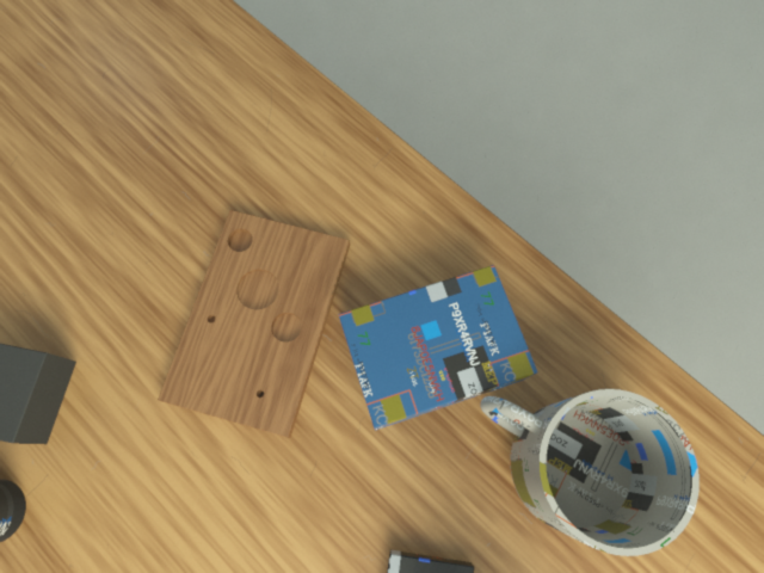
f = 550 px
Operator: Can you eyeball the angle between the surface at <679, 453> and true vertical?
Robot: about 1 deg
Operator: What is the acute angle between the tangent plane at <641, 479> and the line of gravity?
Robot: about 1 deg
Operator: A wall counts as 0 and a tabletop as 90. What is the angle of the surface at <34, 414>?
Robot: about 0 deg
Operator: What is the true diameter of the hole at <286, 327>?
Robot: about 24 mm
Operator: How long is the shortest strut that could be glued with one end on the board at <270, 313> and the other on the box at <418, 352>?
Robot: about 14 mm
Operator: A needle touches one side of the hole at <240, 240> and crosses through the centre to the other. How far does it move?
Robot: about 21 mm
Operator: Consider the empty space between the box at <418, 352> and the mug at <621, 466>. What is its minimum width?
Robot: about 5 mm
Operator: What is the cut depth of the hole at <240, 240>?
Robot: about 8 mm
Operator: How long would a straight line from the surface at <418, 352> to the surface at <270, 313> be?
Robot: about 128 mm
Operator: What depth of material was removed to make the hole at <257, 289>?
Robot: about 4 mm
